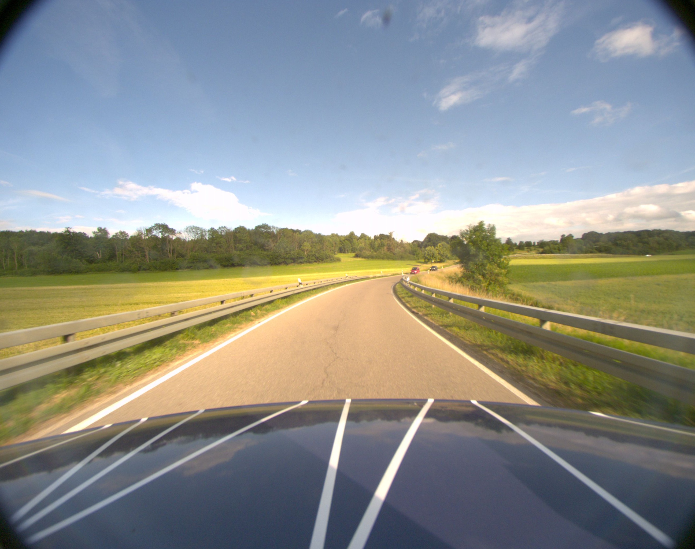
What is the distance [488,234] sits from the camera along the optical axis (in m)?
23.0

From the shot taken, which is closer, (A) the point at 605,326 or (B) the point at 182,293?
(A) the point at 605,326

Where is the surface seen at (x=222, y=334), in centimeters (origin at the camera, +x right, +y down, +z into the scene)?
(-330, 150, 635)

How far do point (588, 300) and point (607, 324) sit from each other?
48.2ft

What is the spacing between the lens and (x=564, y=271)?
78259 mm

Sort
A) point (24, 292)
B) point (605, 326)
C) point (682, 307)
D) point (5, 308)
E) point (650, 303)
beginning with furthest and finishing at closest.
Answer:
point (24, 292), point (5, 308), point (650, 303), point (682, 307), point (605, 326)

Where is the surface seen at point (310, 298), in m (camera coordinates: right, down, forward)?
(-2.40, 1.33, 15.37)

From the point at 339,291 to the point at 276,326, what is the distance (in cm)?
1262

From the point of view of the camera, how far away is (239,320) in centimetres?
803

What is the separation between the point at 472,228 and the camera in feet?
81.5

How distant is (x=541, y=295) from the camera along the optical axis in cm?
3677

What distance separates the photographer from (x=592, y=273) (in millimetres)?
69844

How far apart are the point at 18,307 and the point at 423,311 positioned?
67285 millimetres

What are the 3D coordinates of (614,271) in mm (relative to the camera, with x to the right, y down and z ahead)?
(78133, -1535, 71755)

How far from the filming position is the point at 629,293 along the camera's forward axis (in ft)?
119

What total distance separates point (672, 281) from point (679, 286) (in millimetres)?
6100

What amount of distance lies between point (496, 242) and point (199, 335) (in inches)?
969

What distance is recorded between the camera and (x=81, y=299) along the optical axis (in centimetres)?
5064

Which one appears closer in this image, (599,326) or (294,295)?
(294,295)

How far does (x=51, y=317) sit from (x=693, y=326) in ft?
233

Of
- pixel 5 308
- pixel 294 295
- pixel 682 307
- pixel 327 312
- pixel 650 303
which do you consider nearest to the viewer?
pixel 327 312

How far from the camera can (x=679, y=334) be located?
61.1 ft

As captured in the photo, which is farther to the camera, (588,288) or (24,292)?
(24,292)
